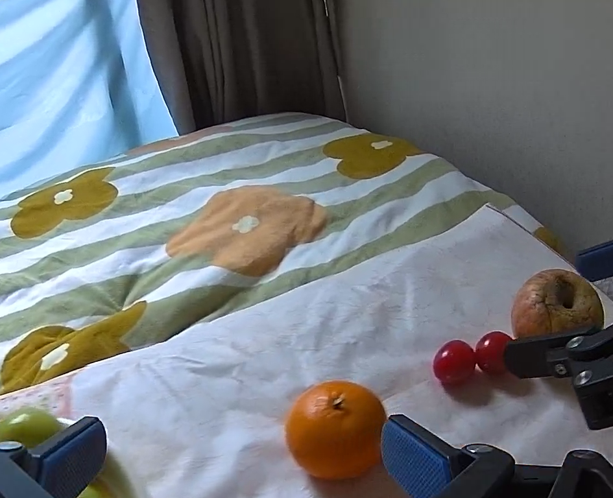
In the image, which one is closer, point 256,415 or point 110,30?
point 256,415

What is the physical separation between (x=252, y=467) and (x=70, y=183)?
0.997 m

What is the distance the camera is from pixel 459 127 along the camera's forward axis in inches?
44.22

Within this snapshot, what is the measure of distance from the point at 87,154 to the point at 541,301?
4.760ft

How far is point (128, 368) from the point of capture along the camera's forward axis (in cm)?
34.5

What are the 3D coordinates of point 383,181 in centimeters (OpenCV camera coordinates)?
(15.3, -13.4, 94.5)

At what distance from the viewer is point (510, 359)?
0.629 feet

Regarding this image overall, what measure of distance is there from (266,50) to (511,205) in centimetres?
93.8

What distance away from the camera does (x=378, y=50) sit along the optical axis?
1.275 metres

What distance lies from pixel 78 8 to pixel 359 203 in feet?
3.474

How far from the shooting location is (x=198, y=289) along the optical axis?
0.702 meters

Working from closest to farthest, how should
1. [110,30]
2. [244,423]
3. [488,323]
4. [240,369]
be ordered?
[244,423] < [240,369] < [488,323] < [110,30]

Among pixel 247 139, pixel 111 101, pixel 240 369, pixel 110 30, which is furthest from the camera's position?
pixel 111 101

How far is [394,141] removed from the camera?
1.104m

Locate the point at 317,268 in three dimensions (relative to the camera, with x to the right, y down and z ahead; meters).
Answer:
(0.017, 0.030, 0.766)

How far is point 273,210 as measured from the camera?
889 mm

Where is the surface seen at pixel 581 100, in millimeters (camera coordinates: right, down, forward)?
(528, -295, 786)

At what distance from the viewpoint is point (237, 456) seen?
276 mm

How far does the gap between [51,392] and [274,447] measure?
18.3 cm

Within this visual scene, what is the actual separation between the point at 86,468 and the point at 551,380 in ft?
1.022

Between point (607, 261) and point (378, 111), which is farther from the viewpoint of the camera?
point (378, 111)

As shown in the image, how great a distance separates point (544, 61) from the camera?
0.829m

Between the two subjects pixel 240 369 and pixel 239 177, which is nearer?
pixel 240 369
